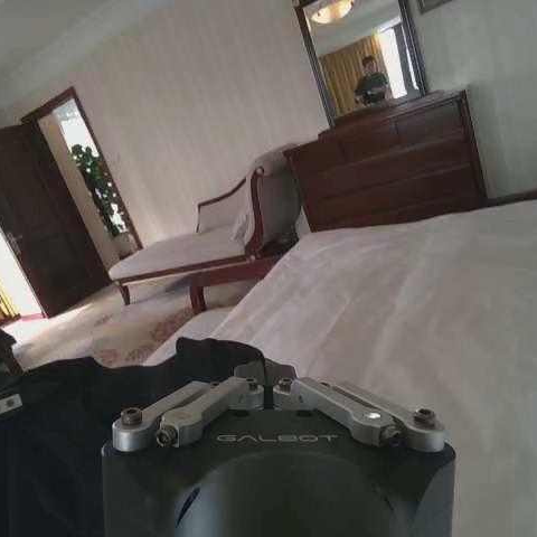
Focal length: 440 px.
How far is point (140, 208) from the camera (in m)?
4.490
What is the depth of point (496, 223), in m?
1.142
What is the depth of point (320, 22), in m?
2.988
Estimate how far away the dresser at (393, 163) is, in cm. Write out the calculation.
True size: about 110.9 cm
Edge pixels: (298, 183), (475, 147)
Apparent size = sqrt((475 - 298)^2 + (183 - 147)^2) = 181 px
Distance = focal length * true size / apparent size = 440 * 110.9 / 181 = 269.6 cm
